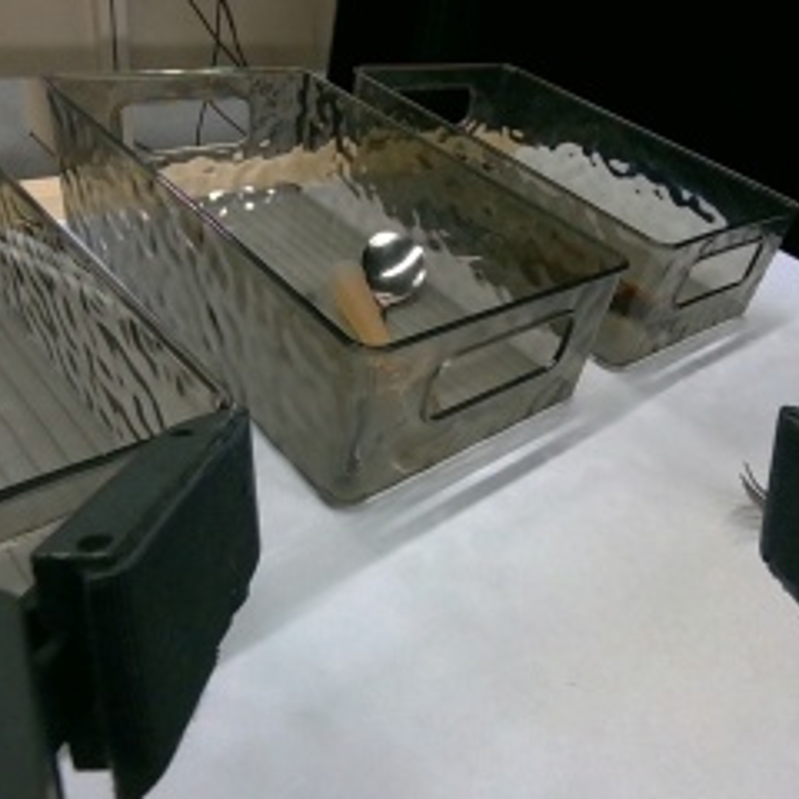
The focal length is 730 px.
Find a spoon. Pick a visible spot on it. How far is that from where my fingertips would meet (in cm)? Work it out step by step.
Where the fingertips would meet: pixel (516, 448), depth ≈ 11.4 cm
Spoon: pixel (394, 258), depth ≈ 37.7 cm
Ahead = object depth - fingertip depth = 37.7 - 11.4 = 26.3 cm
Right of the fingertips ≈ -4.1 cm
Down from the fingertips ≈ -8.2 cm
Total distance = √(ahead² + right² + down²) = √(26.3² + (-4.1)² + (-8.2)²) = 27.9 cm
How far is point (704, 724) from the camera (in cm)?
23.5
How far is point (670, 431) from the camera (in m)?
0.36
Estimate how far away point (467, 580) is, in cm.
26.1
